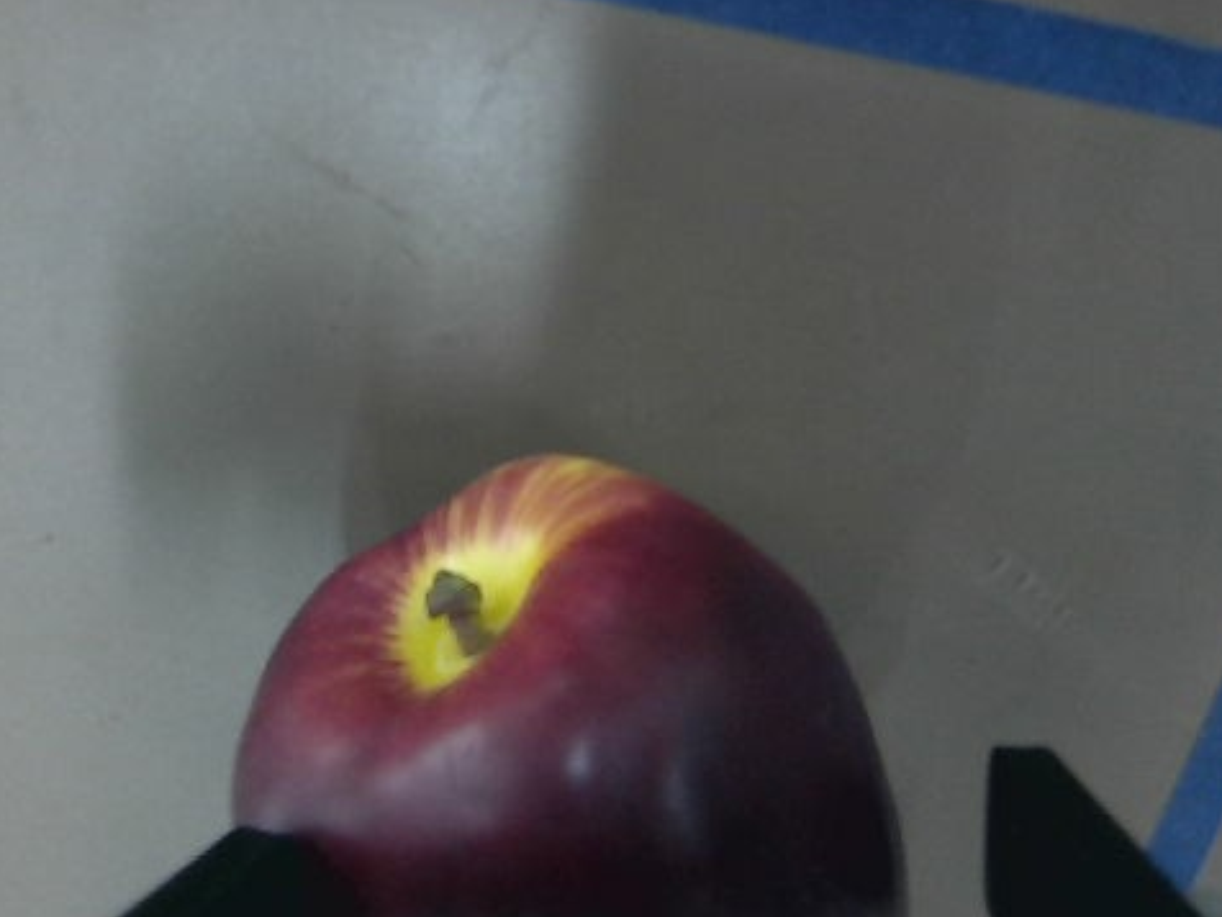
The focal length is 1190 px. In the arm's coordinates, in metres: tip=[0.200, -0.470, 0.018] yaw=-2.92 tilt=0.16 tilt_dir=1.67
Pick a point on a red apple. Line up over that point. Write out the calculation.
Red apple: at (560, 730)
Spot straight below the gripper: (609, 678)
Error right in the image ≈ -0.008 m
Error up in the image ≈ 0.028 m (measured in the arm's xy plane; from this camera angle, the point appears below the landing spot)
Image right, in the arm's axes = (cos(yaw), sin(yaw)) = (cos(-2.92), sin(-2.92)) = (-0.976, -0.220)
Image up, in the arm's axes = (-sin(yaw), cos(yaw)) = (0.220, -0.976)
Move = error right × image right + error up × image up = -0.008 × (-0.976, -0.220) + 0.028 × (0.220, -0.976) = (0.014, -0.026) m
New position = tip + move = (0.200, -0.470) + (0.014, -0.026) = (0.214, -0.496) m
Distance to move = √(0.014² + (-0.026)²) = 0.030 m
Already lined up (within 0.02 m)? 0.030 ≥ 0.02, so no
